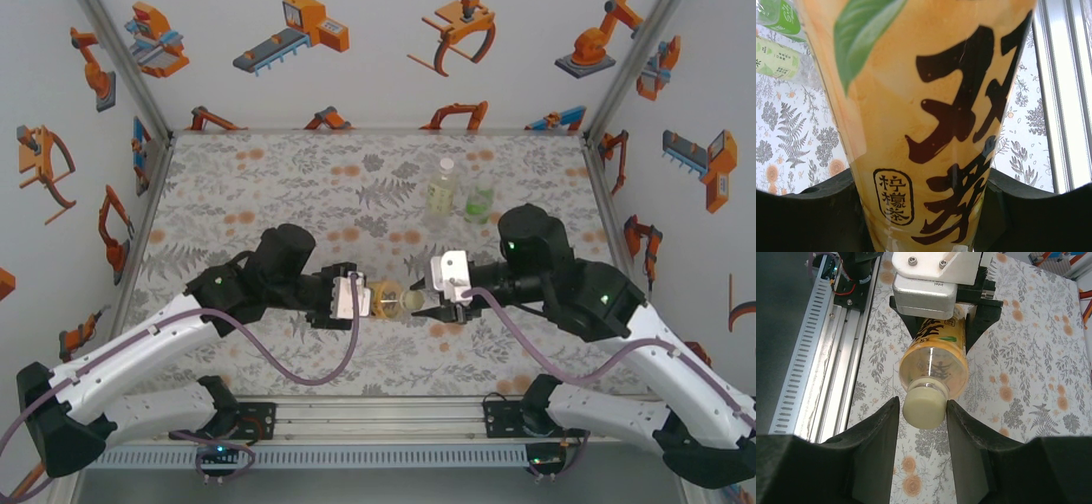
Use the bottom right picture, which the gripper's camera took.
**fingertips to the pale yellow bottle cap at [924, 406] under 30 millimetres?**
yes

